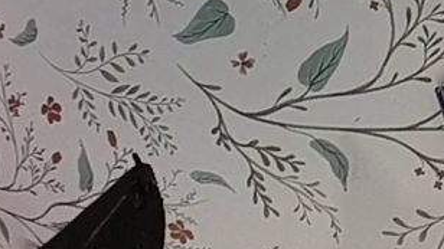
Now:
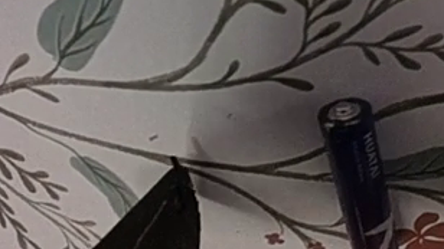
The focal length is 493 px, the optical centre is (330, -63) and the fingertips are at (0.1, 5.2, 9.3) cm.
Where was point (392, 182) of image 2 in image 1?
out of view
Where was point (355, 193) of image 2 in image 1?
out of view
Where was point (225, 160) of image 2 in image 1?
[393, 125]
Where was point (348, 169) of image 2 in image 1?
out of view
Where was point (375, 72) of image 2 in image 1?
out of view
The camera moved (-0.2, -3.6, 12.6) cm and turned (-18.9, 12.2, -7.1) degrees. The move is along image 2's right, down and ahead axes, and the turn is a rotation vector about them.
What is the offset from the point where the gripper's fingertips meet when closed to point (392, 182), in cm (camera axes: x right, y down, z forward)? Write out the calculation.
In image 1: out of view, so can't triangulate
Estimated depth ≈ 9.6 cm
Right of the camera ≈ 1.3 cm
Down from the camera ≈ 5.2 cm
From the fingertips = (right, down, depth) - fingertips = (1.3, 5.2, 9.6) - (0.1, 5.2, 9.3) = (1.2, 0.0, 0.3) cm
Between the fingers? yes
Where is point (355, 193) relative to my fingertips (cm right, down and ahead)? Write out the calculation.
In image 1: out of view, so can't triangulate
Estimated depth ≈ 8.6 cm
Right of the camera ≈ 0.5 cm
Down from the camera ≈ 4.9 cm
From the fingertips = (right, down, depth) - fingertips = (0.5, 4.9, 8.6) - (0.1, 5.2, 9.3) = (0.4, -0.3, -0.7) cm
Between the fingers? yes
